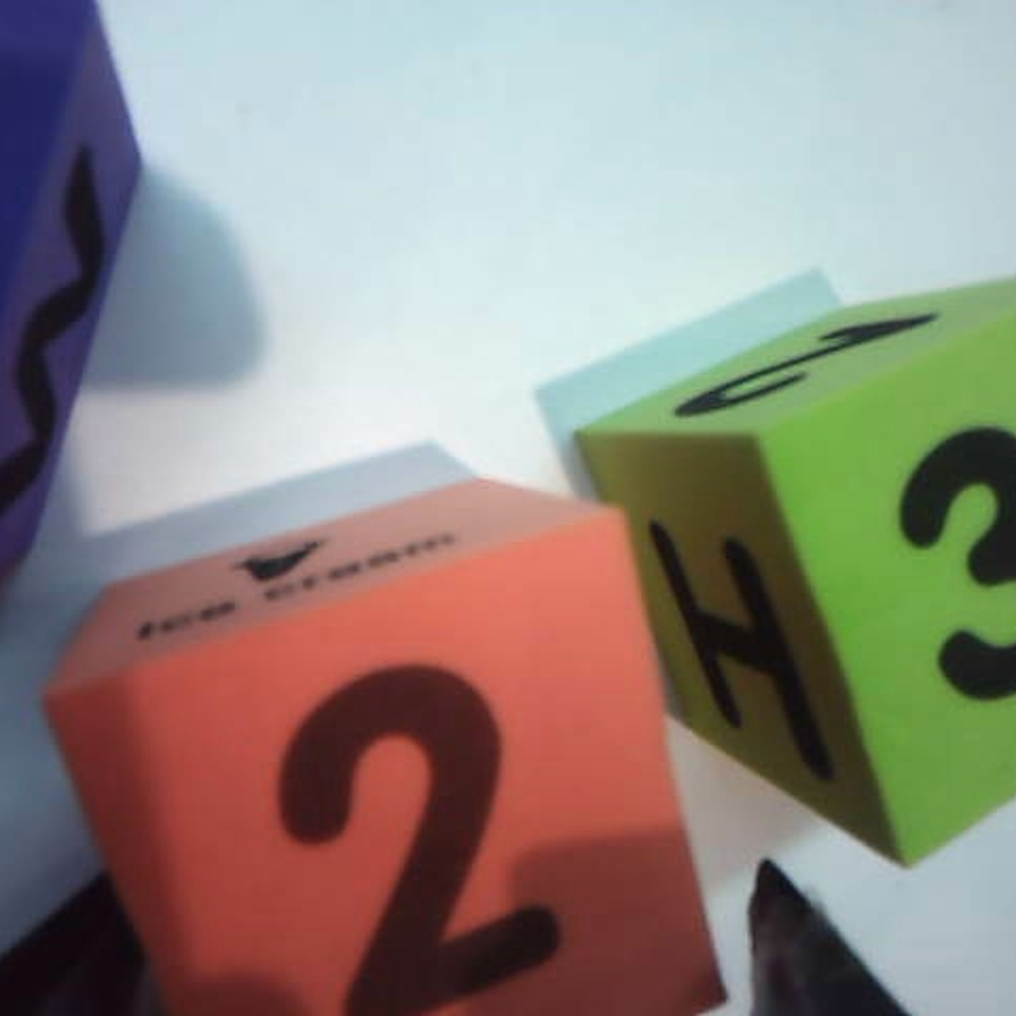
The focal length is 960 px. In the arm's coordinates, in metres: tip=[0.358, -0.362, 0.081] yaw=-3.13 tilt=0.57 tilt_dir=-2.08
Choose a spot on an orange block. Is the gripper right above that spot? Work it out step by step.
Orange block: at (386, 786)
Where the gripper would land: (446, 895)
Gap right in the image ≈ -0.008 m
Gap up in the image ≈ 0.015 m
Image right, in the arm's axes = (cos(yaw), sin(yaw)) = (cos(-3.13), sin(-3.13)) = (-1.000, -0.012)
Image up, in the arm's axes = (-sin(yaw), cos(yaw)) = (0.012, -1.000)
Move = gap right · image right + gap up · image up = -0.008 · (-1.000, -0.012) + 0.015 · (0.012, -1.000) = (0.008, -0.015) m
Target = tip + move = (0.358, -0.362) + (0.008, -0.015) = (0.366, -0.377) m
Distance to move = √(0.008² + (-0.015)²) = 0.017 m
Lined up (within 0.02 m)? 0.017 < 0.02, so yes
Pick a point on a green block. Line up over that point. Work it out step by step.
Green block: at (904, 595)
Where the gripper would land: (446, 895)
Gap right in the image ≈ 0.043 m
Gap up in the image ≈ 0.030 m
Image right, in the arm's axes = (cos(yaw), sin(yaw)) = (cos(-3.13), sin(-3.13)) = (-1.000, -0.012)
Image up, in the arm's axes = (-sin(yaw), cos(yaw)) = (0.012, -1.000)
Move = gap right · image right + gap up · image up = 0.043 · (-1.000, -0.012) + 0.030 · (0.012, -1.000) = (-0.043, -0.031) m
Target = tip + move = (0.358, -0.362) + (-0.043, -0.031) = (0.315, -0.393) m
Distance to move = √((-0.043)² + (-0.031)²) = 0.053 m
Lined up to begin with (within 0.02 m)? 0.053 ≥ 0.02, so no
